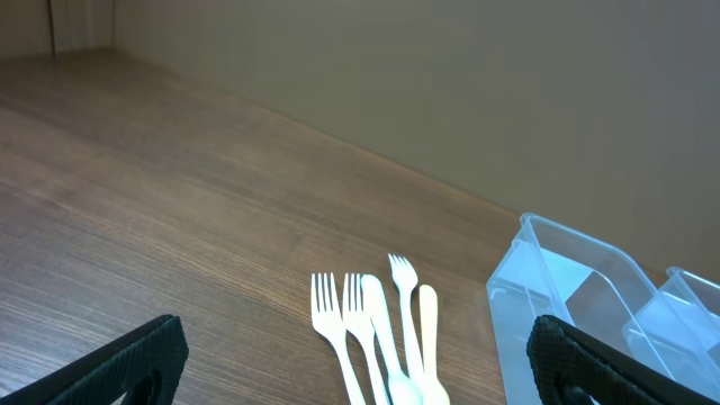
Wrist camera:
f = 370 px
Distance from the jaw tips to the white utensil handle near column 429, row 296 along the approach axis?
219 millimeters
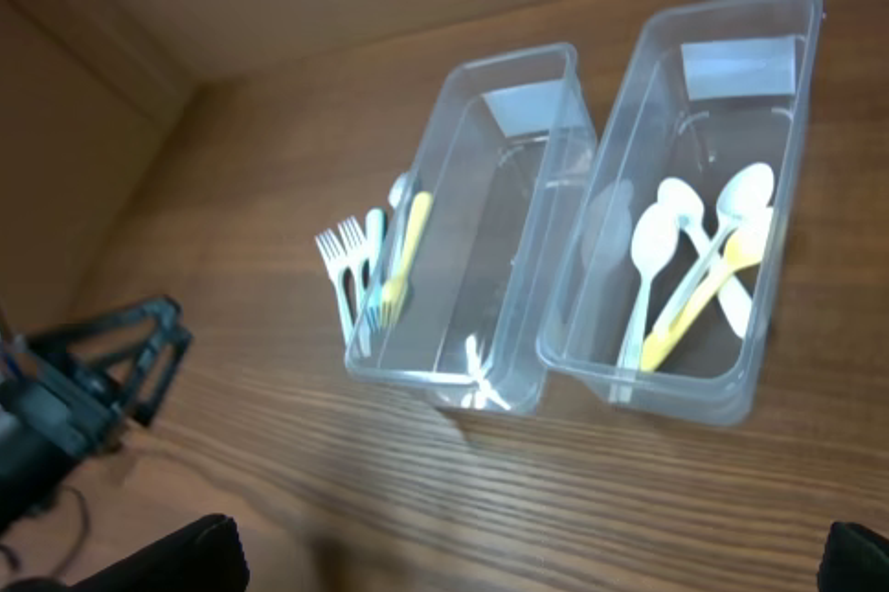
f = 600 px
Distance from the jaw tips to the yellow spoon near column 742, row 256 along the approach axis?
354 millimeters
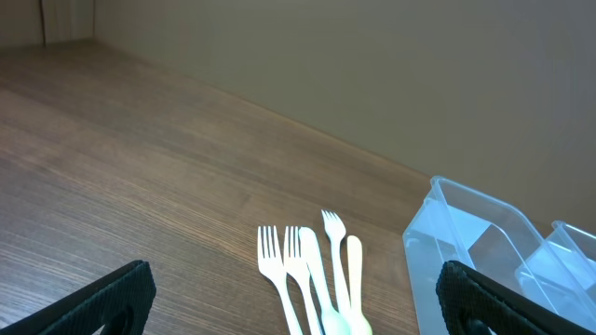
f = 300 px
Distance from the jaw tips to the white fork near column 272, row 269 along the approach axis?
157 millimeters
